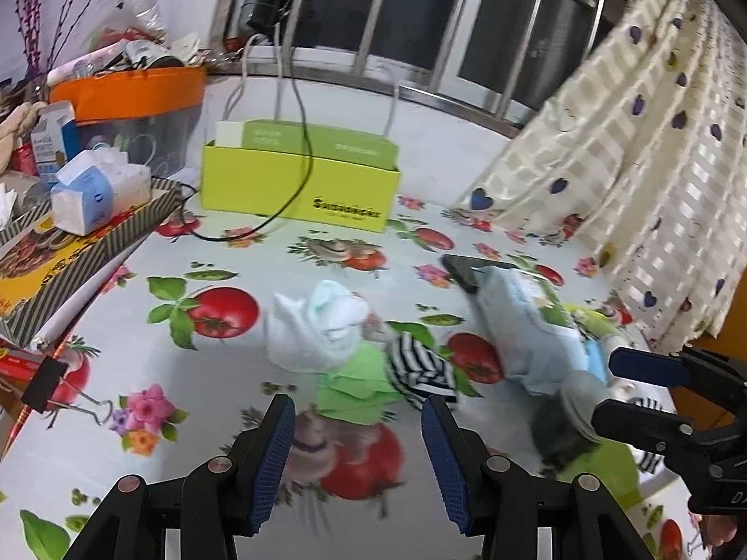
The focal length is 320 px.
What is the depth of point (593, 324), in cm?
34.1
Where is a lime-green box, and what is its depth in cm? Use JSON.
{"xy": [240, 180], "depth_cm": 37.8}
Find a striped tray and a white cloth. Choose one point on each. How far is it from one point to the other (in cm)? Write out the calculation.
Striped tray: pixel (101, 255), depth ≈ 26.5 cm
White cloth: pixel (312, 335), depth ≈ 20.1 cm
Difference across the image ≈ 26.4 cm
Depth difference = 26.5 - 20.1 = 6.4 cm
Straight-line distance = √(difference across the image² + depth difference²) = √(26.4² + 6.4²) = 27.2 cm
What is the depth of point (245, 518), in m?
0.063
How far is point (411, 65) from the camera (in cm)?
51.3
